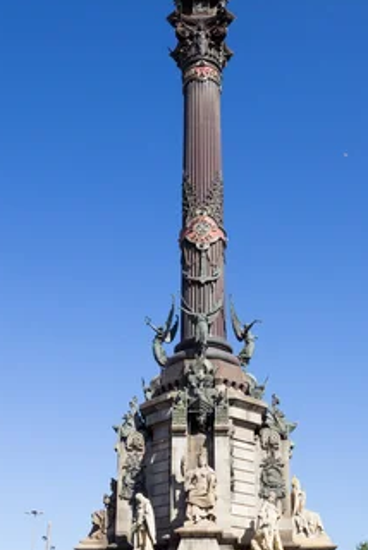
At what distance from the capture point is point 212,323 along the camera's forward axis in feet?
125

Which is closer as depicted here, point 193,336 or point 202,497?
point 202,497

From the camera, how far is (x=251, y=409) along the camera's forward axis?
36.5 meters

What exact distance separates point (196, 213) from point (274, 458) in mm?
12113

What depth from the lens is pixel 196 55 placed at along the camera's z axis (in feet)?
142

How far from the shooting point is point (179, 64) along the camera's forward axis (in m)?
44.7

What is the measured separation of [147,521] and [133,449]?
4.19 meters

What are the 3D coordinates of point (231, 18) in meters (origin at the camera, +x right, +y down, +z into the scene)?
(2.50, -13.44, 44.68)

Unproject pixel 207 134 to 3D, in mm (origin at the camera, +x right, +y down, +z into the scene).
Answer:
(1168, -6945, 42078)

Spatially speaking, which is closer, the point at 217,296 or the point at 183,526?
the point at 183,526

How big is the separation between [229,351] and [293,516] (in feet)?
26.1

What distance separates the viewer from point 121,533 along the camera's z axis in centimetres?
3607

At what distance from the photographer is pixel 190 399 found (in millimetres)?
34900

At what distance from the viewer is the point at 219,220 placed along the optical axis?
40497 mm

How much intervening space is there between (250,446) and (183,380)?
408 centimetres

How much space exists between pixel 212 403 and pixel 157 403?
2851 mm

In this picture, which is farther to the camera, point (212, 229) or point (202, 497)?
point (212, 229)

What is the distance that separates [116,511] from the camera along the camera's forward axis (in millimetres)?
36792

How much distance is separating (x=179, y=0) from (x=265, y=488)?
2577 centimetres

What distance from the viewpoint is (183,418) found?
1348 inches

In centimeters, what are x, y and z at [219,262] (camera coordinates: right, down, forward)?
(168, -60, 3977)
